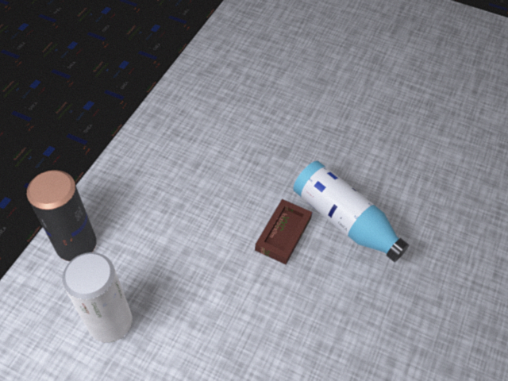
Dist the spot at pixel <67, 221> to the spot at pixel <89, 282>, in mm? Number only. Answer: 113
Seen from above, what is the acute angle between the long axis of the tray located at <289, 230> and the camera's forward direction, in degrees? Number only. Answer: 25
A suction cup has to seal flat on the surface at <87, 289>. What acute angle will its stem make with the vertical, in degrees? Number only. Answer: 2
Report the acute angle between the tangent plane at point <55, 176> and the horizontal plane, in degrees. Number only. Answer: 0
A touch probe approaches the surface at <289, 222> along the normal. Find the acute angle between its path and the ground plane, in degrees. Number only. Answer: 90
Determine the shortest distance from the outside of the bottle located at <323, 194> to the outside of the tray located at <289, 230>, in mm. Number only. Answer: 6
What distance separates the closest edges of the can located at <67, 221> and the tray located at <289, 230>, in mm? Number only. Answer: 207
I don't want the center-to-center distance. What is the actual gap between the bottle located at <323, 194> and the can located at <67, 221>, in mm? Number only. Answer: 269
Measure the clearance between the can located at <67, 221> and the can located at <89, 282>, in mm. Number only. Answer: 68
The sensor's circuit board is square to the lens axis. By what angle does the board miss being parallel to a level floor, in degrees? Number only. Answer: 34
